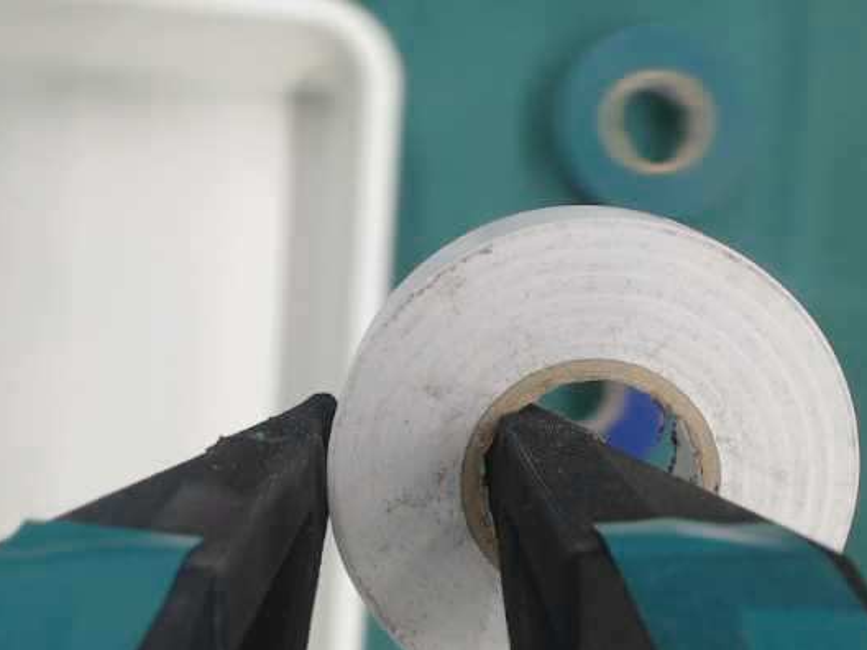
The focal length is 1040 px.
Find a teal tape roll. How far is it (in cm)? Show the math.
Location: (646, 61)
Edge pixels: (559, 100), (751, 139)
Apparent span = √((751 − 559)² + (139 − 100)²) = 196 px
Real span ≈ 7.3 cm
Distance from the camera = focal length × real span / apparent span = 1040 × 7.3 / 196 = 38.7 cm
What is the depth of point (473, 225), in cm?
40.8
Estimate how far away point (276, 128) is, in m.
0.406
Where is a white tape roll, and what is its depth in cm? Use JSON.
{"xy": [706, 332], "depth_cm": 12.9}
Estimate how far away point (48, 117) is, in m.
0.405
